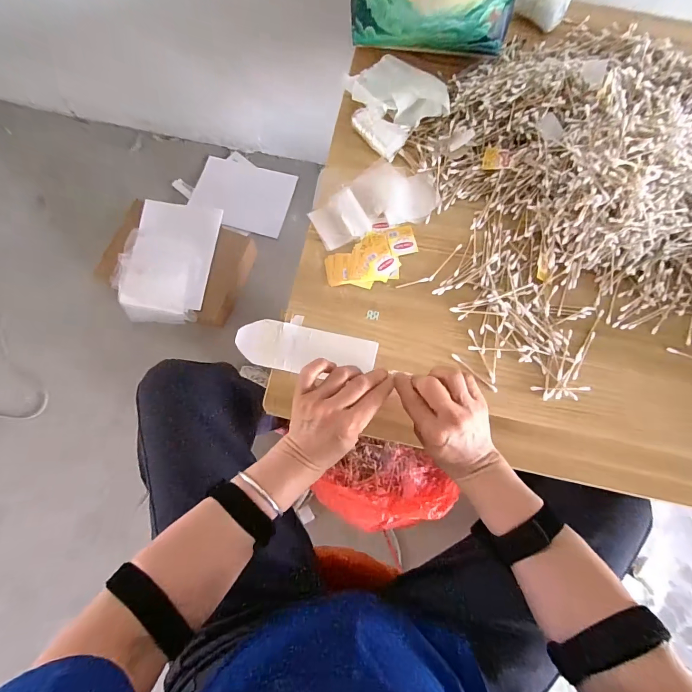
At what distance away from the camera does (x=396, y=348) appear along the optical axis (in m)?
0.504

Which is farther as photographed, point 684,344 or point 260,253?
point 260,253

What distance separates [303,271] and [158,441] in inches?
12.63

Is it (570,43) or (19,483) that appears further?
(19,483)

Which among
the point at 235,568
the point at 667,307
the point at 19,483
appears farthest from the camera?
the point at 19,483

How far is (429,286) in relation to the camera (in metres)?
0.520

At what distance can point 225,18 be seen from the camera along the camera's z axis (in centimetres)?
113.0

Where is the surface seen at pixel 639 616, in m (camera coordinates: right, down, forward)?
(0.243, 0.223, 0.296)

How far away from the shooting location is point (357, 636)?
423 millimetres

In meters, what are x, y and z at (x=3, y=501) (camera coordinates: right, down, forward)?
(-1.329, 0.604, 1.388)

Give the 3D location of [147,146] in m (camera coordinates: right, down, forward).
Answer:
(-0.851, -0.857, 1.535)

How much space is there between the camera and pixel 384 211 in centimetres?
53.4

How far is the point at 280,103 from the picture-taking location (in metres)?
1.238

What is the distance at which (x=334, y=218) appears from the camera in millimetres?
534

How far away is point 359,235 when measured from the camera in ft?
1.750

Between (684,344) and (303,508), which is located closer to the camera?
(684,344)

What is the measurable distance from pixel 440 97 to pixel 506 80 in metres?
0.095

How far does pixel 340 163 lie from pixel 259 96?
927mm

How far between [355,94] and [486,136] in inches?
8.53

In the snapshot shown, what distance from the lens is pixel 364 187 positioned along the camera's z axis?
539 millimetres

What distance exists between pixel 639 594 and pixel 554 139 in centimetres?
109.8

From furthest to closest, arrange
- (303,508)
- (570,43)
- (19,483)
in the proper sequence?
(19,483) > (303,508) > (570,43)

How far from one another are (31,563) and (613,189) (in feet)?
6.994
